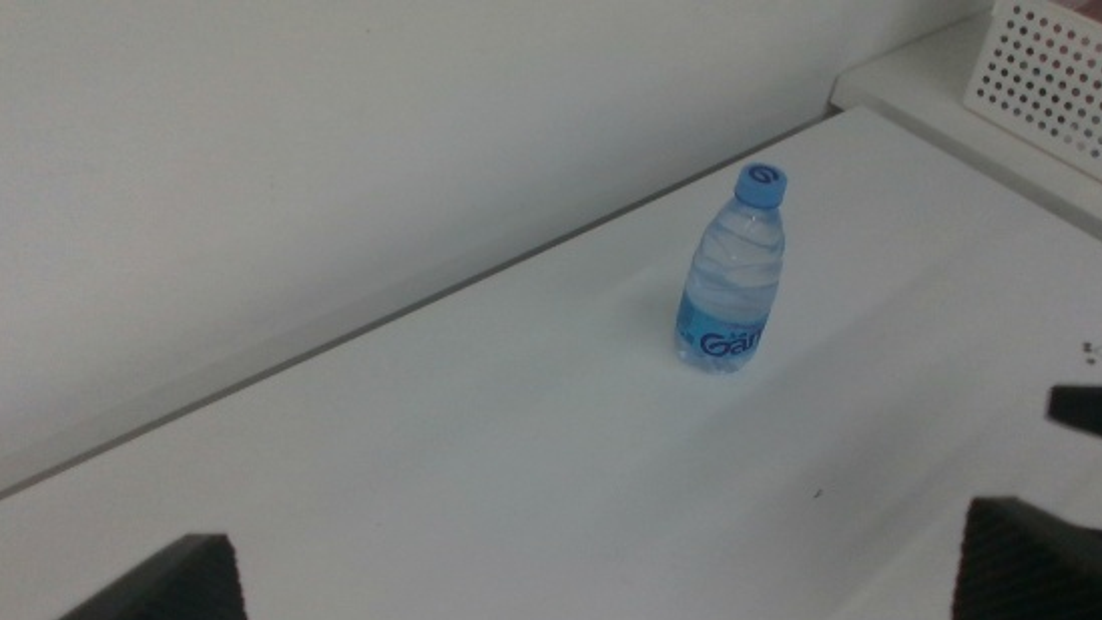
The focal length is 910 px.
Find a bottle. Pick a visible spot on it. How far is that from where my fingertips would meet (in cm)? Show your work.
Where the fingertips would meet: at (592, 597), depth ≈ 11.9 cm
Bottle: at (733, 277), depth ≈ 61.9 cm
Forward = object depth - fingertip depth = 61.9 - 11.9 = 50.0 cm
Right of the fingertips ≈ 11.3 cm
Down from the fingertips ≈ -8.8 cm
Straight-line distance = √(forward² + right² + down²) = √(50.0² + 11.3² + (-8.8)²) = 52.0 cm
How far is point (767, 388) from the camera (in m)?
0.67
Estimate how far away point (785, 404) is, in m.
0.67
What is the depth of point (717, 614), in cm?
55.6
